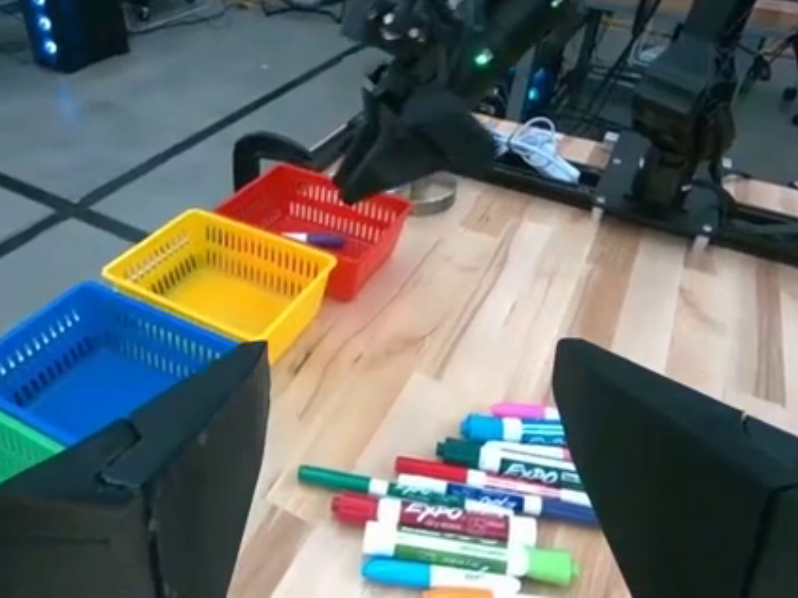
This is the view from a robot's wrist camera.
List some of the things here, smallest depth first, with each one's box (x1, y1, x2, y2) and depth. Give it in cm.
green marker: [362, 523, 577, 587]; 34.9 cm
red marker: [330, 492, 538, 545]; 36.6 cm
blue marker: [396, 475, 598, 524]; 37.8 cm
green marker: [298, 466, 513, 515]; 38.7 cm
red marker: [394, 457, 590, 507]; 39.7 cm
blue marker: [460, 413, 566, 447]; 41.7 cm
yellow plastic basket: [102, 209, 336, 362]; 54.6 cm

